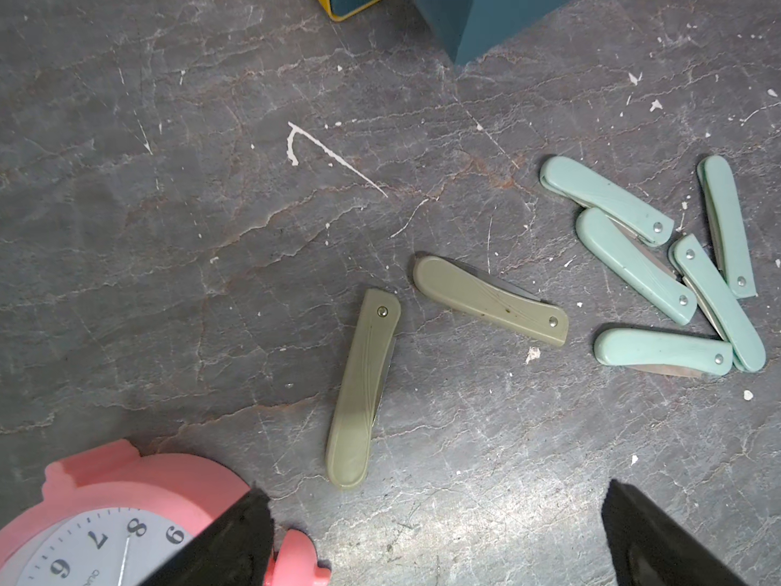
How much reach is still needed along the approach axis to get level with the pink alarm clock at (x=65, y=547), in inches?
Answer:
Approximately 1.1 in.
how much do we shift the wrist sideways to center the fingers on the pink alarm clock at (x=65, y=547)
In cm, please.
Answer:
Left 15.3 cm.
